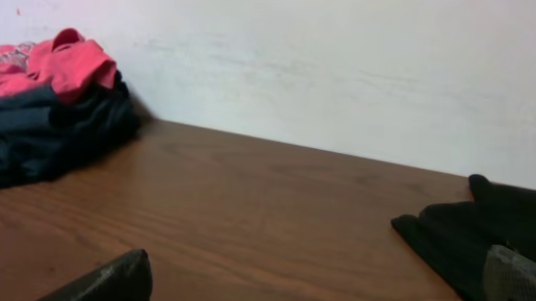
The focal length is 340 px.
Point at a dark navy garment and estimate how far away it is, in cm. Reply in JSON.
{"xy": [48, 135], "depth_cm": 41.7}
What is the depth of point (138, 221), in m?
0.394
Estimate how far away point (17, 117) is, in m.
0.393
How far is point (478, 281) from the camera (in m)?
0.361
